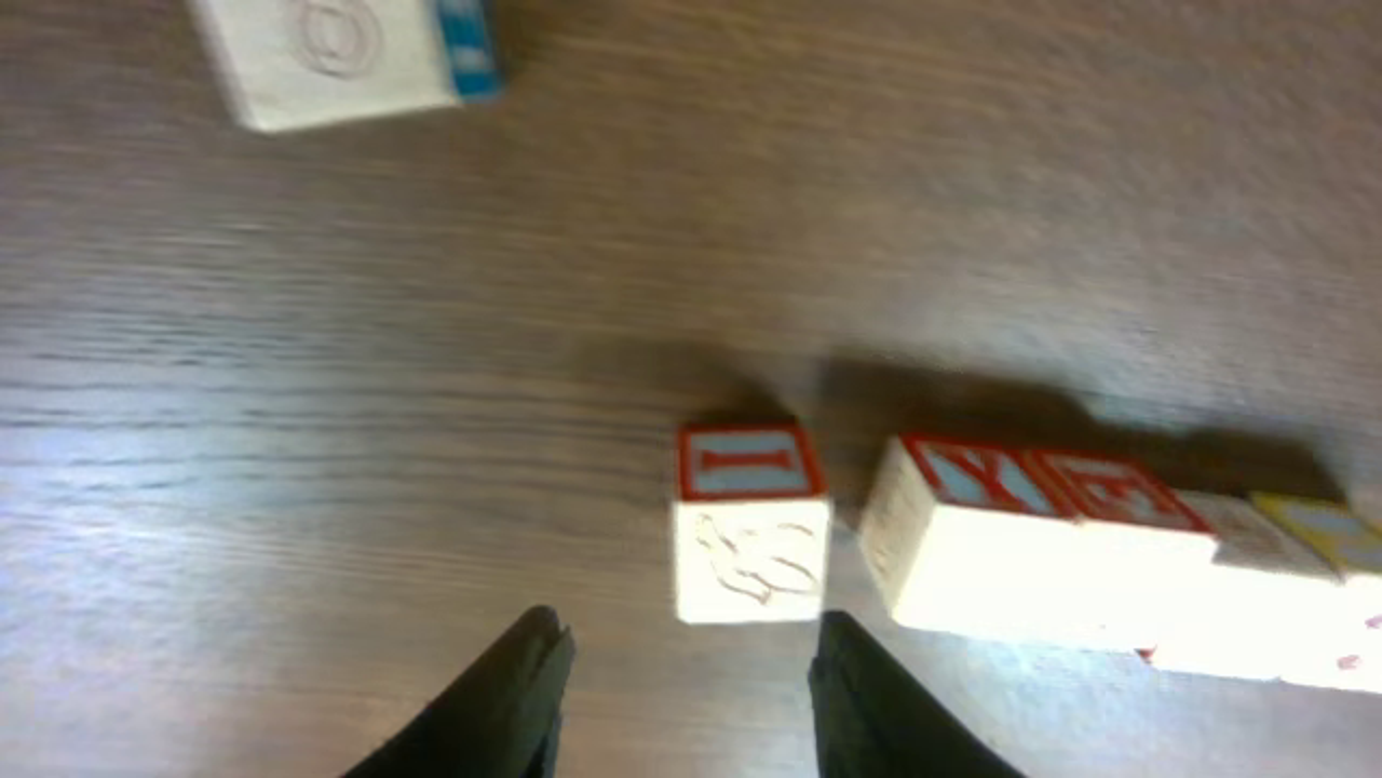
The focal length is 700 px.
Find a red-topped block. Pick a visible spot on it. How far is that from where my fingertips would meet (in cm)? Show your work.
Where the fingertips would meet: pixel (683, 644), depth ≈ 9.5 cm
Red-topped block: pixel (752, 519), depth ≈ 13.3 cm
Forward = object depth − fingertip depth = 13.3 − 9.5 = 3.8 cm
Right of the fingertips ≈ 1.3 cm
Down from the fingertips ≈ -1.0 cm
Distance = √(forward² + right² + down²) = √(3.8² + 1.3² + (-1.0)²) = 4.1 cm
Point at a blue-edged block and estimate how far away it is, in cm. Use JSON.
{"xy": [346, 52], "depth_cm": 9.7}
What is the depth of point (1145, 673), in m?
0.20
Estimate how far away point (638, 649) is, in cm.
18.8
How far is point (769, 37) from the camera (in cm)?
12.5
